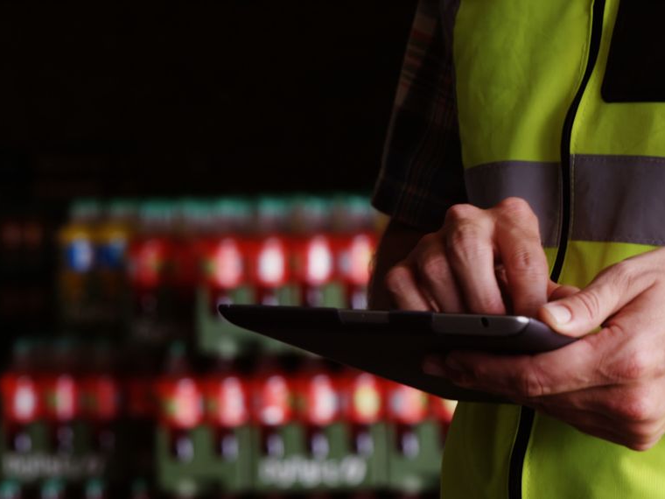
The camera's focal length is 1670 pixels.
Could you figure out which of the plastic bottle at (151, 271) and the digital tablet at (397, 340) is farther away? The plastic bottle.
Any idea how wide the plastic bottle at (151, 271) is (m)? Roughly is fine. 0.06 m.
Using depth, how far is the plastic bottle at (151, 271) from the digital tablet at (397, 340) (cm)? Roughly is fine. 178 cm.
